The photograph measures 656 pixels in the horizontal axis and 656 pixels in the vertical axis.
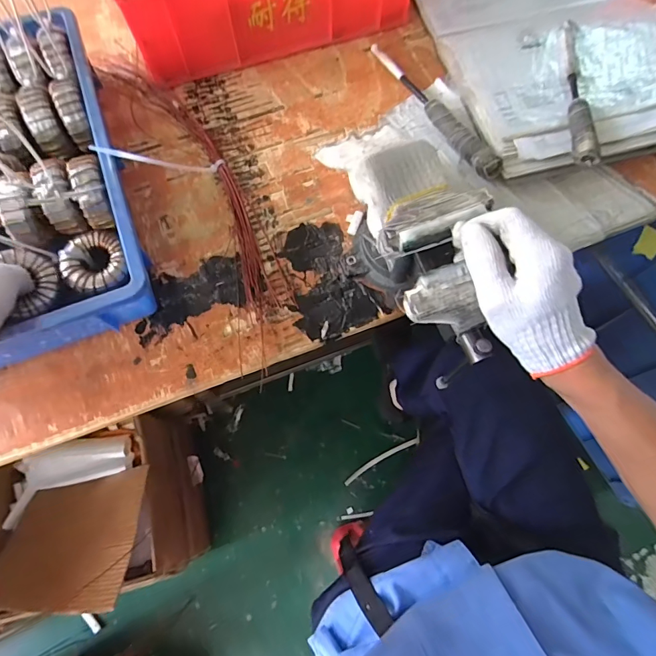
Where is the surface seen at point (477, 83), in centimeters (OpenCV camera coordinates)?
(19.0, -31.2, 55.9)

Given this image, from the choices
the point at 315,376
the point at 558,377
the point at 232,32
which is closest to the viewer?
the point at 558,377

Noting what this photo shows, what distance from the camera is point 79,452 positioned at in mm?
884

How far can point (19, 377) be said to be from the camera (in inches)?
18.48

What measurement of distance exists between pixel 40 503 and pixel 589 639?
3.037ft

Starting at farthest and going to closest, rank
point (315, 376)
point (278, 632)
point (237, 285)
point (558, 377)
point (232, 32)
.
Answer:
point (315, 376), point (278, 632), point (232, 32), point (237, 285), point (558, 377)

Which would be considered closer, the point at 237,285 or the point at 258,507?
the point at 237,285

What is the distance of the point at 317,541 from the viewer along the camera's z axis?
109.6 cm

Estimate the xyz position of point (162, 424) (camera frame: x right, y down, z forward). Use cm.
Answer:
(-37.2, 21.6, 98.9)

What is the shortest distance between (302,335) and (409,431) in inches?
29.52

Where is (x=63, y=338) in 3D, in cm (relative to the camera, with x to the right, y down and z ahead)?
(-27.5, 1.1, 45.7)

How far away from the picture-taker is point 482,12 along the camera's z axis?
2.070ft

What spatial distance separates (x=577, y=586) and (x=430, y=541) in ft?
0.549

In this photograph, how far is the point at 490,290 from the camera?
0.351 meters

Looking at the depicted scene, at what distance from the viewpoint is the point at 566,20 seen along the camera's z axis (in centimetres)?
59.8

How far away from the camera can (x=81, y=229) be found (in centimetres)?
49.0

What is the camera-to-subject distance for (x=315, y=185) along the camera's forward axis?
552 millimetres

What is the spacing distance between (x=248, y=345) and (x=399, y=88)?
41.8cm

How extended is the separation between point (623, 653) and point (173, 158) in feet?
2.210

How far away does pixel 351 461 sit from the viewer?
3.800 ft

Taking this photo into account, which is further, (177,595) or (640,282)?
(177,595)

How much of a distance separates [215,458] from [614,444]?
1005mm

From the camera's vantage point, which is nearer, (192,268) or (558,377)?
(558,377)
